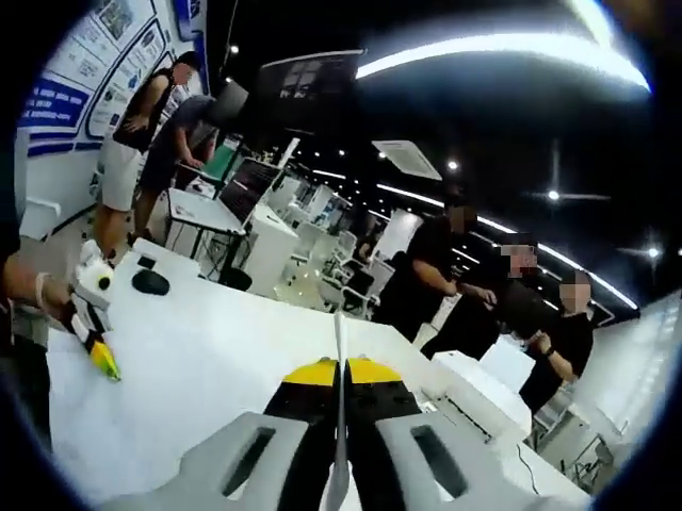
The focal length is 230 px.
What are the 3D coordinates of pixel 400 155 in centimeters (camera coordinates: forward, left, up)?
(313.9, -91.5, 159.8)

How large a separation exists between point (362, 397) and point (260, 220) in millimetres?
1997

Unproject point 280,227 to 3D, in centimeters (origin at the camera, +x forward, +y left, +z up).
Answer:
(210.0, 58.1, 30.6)

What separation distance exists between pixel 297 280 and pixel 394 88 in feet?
9.881

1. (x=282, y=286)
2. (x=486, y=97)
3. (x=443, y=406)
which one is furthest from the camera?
(x=282, y=286)

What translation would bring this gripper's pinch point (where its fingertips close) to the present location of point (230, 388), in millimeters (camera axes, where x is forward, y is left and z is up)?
(182, 203, -170)

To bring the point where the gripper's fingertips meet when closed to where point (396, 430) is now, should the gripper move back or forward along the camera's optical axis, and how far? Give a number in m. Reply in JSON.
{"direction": "back", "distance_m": 0.077}

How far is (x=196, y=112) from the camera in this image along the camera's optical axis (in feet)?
3.807

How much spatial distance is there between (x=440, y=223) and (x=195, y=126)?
190.1 cm

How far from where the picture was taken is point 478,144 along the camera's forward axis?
85.92 inches

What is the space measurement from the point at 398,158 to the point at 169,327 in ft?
11.907

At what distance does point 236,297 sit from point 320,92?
2.241 feet

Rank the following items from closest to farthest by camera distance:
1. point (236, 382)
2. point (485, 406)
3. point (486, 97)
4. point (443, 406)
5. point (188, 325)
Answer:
point (236, 382) < point (188, 325) < point (485, 406) < point (443, 406) < point (486, 97)

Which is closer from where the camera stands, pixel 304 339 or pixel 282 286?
pixel 304 339

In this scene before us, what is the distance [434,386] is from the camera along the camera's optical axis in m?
0.586

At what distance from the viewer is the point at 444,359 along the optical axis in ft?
1.945

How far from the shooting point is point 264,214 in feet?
7.527

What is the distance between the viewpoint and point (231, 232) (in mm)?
646

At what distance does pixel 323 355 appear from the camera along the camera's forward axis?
1.904 ft

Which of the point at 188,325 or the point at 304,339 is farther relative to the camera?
the point at 304,339

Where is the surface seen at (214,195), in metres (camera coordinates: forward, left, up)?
(1.382, 0.905, 0.456)

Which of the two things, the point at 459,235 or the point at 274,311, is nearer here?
the point at 274,311

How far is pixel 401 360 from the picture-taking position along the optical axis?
31.32 inches

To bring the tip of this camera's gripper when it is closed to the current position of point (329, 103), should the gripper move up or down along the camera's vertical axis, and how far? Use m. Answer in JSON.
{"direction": "up", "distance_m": 0.518}

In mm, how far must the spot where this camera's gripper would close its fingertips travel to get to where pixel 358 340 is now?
703

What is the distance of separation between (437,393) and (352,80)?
1000 millimetres

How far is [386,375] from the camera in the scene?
90 mm
